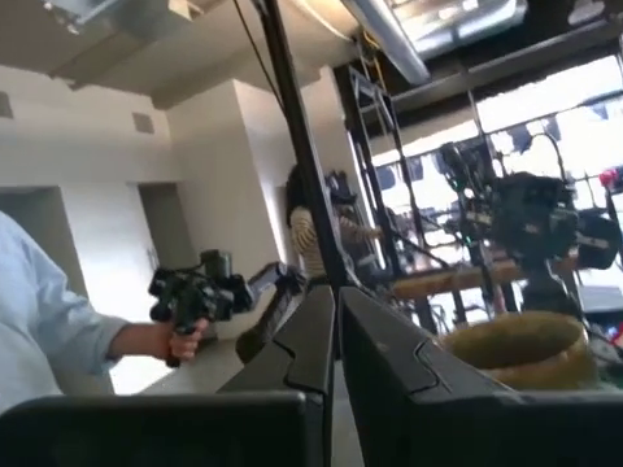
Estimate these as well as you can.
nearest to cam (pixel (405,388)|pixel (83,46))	Pixel (405,388)
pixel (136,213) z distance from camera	15.5ft
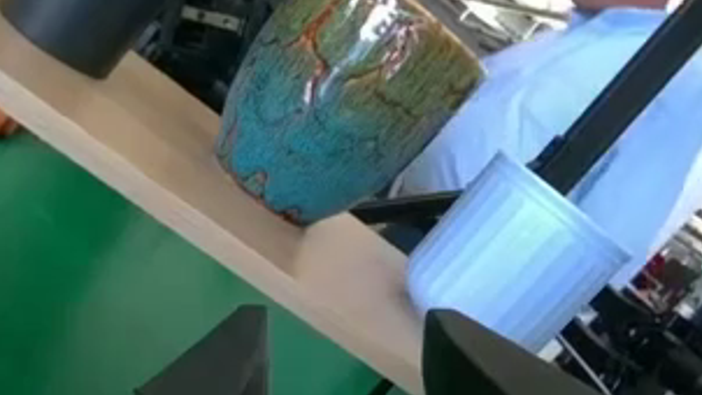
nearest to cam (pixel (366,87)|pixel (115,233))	Pixel (366,87)
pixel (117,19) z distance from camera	1.2ft
